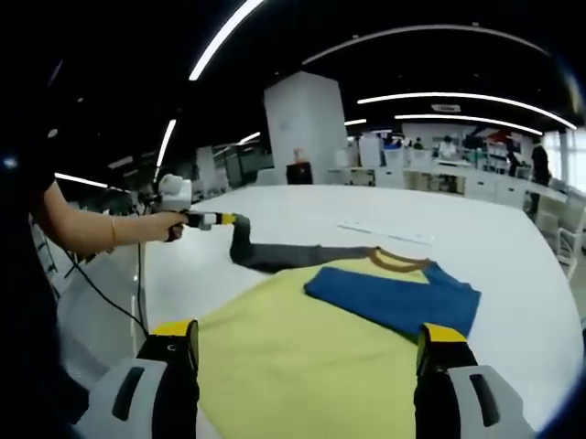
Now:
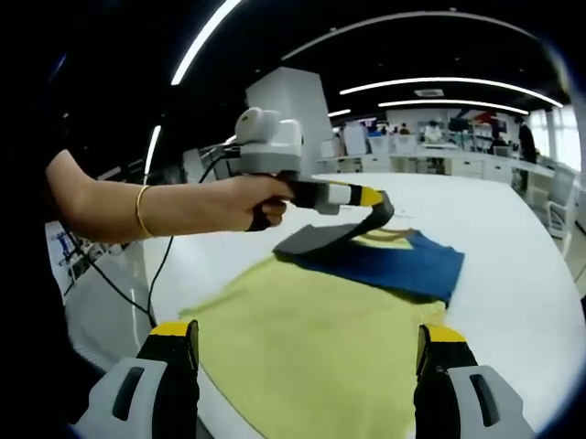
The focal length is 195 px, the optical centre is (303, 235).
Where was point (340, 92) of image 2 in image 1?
[357, 101]
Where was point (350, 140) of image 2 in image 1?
[364, 151]
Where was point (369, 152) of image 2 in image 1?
[383, 164]
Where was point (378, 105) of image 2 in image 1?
[395, 117]
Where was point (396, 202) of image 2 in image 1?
[411, 225]
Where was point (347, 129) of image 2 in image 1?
[362, 139]
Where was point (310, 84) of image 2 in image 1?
[329, 91]
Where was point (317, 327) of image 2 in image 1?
[319, 367]
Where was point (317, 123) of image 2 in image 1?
[332, 131]
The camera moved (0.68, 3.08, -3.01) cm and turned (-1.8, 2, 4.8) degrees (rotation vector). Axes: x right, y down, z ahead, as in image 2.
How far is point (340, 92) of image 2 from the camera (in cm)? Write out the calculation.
Match in image 1: (357, 101)
Lens distortion: too large to triangulate
Depth ~ 430.9 cm
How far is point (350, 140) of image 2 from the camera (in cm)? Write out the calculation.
Match in image 1: (364, 151)
Lens distortion: too large to triangulate
Depth ~ 232.3 cm
